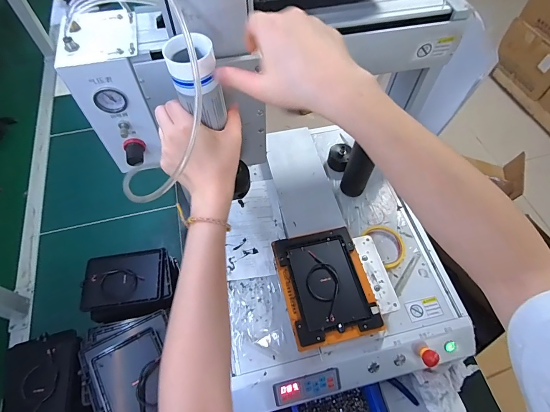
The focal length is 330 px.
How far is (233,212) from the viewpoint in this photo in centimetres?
71.4

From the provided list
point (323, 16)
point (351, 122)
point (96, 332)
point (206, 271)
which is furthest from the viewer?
point (96, 332)

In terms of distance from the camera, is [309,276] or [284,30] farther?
[309,276]

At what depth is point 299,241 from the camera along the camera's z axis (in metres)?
0.634

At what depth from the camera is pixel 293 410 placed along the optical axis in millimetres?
606

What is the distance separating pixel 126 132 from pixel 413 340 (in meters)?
0.615

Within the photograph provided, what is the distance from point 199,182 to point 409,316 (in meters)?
0.485

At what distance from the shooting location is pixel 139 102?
49.9 cm

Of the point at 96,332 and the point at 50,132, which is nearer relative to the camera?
the point at 96,332

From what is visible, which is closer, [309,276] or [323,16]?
[323,16]

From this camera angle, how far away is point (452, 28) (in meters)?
0.520

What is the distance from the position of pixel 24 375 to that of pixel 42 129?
0.795m

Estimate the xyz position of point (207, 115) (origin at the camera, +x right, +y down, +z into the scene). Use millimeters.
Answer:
(-75, -100, 363)

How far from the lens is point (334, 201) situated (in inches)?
28.27

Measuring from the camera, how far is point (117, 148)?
1.854 ft

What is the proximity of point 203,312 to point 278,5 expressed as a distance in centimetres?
44.3

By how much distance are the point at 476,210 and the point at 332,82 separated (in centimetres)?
15.4

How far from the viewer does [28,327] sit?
0.778 meters

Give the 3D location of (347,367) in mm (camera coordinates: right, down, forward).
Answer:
(129, 286, 581)

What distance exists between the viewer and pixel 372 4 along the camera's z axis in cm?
51.4

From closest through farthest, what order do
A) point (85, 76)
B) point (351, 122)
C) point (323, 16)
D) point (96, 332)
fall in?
point (351, 122), point (85, 76), point (323, 16), point (96, 332)

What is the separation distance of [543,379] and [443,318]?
0.417 metres

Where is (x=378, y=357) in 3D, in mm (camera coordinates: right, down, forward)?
(186, 272, 586)
